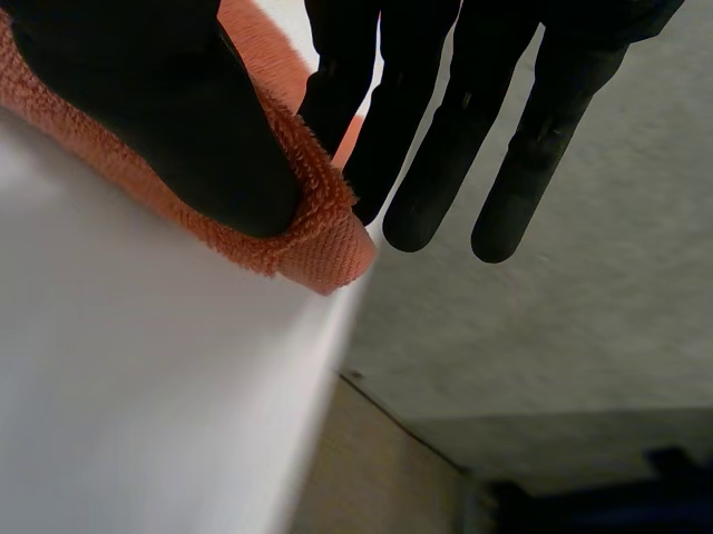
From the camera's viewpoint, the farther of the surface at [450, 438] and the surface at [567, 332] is the surface at [450, 438].
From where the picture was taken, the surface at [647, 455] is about 1.076 m away.
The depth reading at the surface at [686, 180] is 0.647 m.
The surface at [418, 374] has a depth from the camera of 1.104 m.
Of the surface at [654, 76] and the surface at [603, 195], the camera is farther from the surface at [603, 195].
